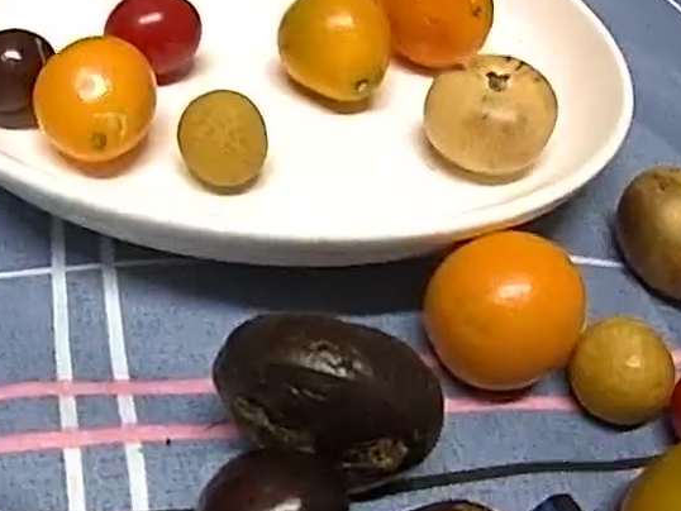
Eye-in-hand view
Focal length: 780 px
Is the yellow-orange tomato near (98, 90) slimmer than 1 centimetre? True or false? False
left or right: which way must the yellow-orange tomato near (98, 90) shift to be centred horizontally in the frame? Right
